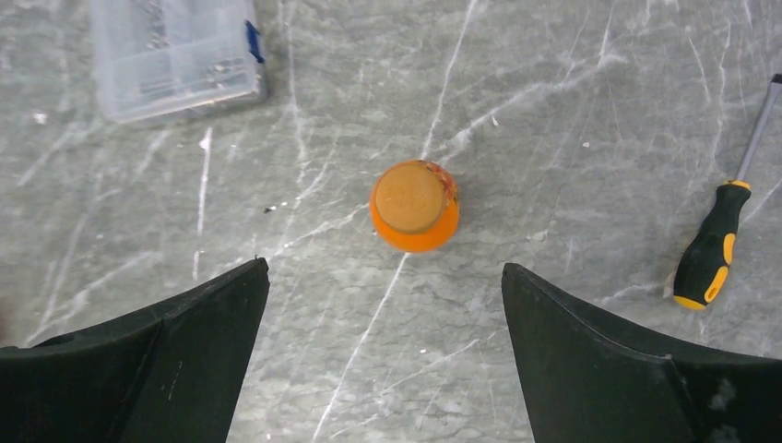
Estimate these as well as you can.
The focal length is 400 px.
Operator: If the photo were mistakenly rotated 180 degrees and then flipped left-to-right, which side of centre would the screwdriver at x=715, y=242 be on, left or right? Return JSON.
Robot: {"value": "right"}
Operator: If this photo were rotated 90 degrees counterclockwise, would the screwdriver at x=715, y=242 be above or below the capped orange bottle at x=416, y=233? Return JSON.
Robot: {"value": "above"}
